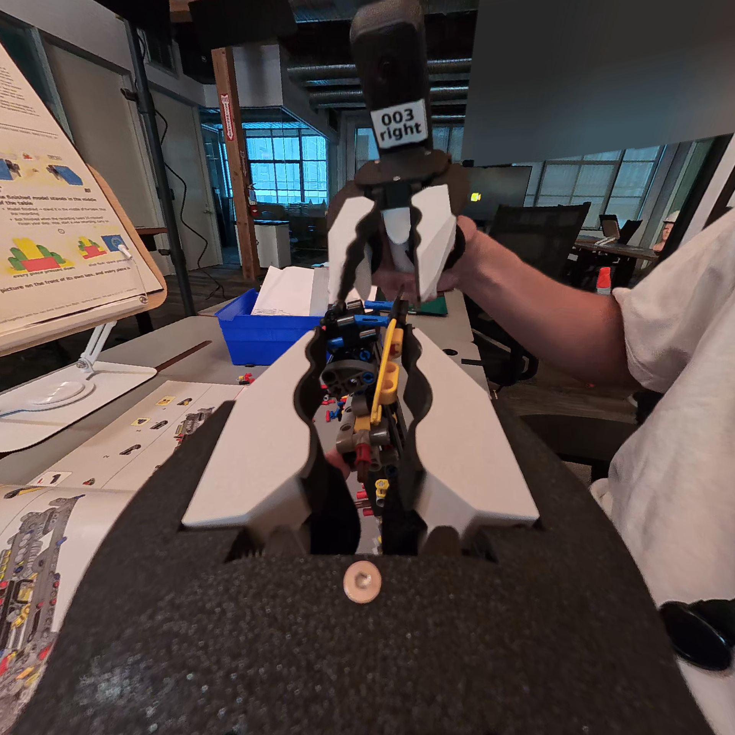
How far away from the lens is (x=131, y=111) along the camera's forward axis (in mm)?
3970

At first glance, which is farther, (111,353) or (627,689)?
(111,353)

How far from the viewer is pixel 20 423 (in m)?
0.409

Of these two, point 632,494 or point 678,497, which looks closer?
point 678,497

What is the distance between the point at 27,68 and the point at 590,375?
525.6cm

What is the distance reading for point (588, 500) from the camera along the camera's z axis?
0.066m

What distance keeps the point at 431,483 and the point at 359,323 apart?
8.6 cm

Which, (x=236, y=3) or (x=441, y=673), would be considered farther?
(x=236, y=3)

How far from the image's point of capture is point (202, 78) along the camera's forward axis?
4.748 meters

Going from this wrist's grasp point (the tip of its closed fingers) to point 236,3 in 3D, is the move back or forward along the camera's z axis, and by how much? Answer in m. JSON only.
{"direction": "forward", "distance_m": 0.476}

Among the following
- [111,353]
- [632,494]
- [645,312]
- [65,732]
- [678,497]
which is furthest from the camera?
[111,353]

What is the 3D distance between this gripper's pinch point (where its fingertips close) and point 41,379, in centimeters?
64.1

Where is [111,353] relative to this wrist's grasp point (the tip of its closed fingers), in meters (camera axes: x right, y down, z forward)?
(-0.512, -0.013, 0.465)

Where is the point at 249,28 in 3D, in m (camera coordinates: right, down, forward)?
(-0.248, -0.714, 0.649)

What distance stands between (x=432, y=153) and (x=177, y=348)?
625 mm

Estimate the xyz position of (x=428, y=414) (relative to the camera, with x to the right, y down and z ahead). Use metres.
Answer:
(0.017, 0.013, 0.089)

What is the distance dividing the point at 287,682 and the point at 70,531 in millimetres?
298

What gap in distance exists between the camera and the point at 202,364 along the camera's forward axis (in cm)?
58.6

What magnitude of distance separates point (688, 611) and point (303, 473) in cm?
25.7

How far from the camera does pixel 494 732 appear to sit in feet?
0.121

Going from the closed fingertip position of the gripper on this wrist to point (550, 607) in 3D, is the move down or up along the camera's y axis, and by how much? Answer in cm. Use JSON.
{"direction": "down", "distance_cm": 5.1}

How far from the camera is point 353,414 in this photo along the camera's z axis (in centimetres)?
15.2

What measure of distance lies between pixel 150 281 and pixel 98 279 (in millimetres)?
78

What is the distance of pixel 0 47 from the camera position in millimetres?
409

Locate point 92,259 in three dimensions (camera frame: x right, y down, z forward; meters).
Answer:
(-0.391, -0.153, 0.438)

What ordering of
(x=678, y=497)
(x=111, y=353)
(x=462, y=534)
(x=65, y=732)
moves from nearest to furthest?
(x=65, y=732), (x=462, y=534), (x=678, y=497), (x=111, y=353)

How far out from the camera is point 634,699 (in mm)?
39
